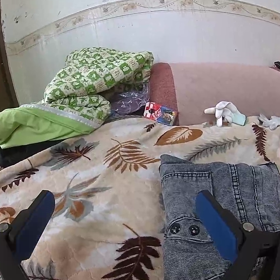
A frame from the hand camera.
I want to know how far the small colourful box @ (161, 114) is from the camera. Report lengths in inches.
23.0 inches
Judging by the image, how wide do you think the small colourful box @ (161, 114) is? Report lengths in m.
0.060 metres
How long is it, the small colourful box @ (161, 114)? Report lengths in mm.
121 millimetres
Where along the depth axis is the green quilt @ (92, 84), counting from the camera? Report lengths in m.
0.545 metres
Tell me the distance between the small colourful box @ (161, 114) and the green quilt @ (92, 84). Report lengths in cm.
26.7 centimetres
